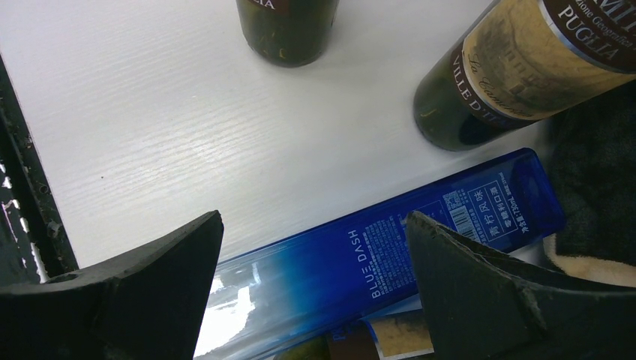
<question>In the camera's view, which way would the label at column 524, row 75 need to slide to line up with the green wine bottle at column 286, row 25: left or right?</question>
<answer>Left.</answer>
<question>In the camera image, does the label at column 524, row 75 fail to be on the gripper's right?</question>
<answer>No.</answer>
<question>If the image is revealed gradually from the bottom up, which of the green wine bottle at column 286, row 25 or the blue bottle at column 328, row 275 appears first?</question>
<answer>The blue bottle.</answer>
